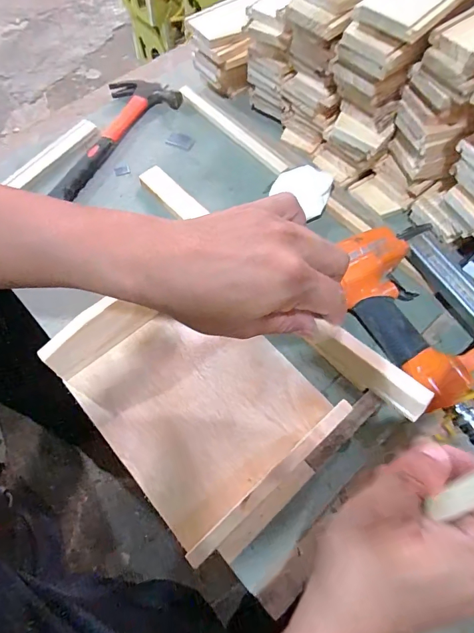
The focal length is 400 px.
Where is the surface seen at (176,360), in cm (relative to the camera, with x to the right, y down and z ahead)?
(-6.4, 4.7, 42.7)

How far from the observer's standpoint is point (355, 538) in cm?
21.8

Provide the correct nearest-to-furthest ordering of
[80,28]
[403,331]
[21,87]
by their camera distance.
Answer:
[403,331] → [21,87] → [80,28]

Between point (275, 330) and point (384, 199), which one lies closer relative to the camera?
point (275, 330)

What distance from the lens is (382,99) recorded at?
0.436 m

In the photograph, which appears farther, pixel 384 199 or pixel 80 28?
pixel 80 28

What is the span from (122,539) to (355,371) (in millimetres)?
618

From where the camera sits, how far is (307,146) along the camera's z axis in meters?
0.564

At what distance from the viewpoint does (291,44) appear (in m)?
0.462

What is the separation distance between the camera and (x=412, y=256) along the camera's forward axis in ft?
1.513

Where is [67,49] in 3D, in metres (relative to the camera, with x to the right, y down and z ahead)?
(-0.615, -0.968, 1.453)

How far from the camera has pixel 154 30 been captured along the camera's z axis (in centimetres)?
114.9

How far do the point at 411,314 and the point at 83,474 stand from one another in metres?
0.718

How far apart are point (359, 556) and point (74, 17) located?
1.974 m

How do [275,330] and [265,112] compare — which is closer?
[275,330]

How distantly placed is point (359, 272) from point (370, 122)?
0.639 ft

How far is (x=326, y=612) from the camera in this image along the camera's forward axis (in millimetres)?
210

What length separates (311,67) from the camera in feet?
1.544

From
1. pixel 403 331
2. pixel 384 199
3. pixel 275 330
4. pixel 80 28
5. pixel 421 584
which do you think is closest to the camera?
pixel 421 584

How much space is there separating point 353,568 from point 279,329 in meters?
0.144

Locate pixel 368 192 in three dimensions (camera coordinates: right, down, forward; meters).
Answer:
(0.175, -0.165, 0.533)

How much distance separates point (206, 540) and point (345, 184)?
450mm

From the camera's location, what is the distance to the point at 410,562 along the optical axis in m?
0.200
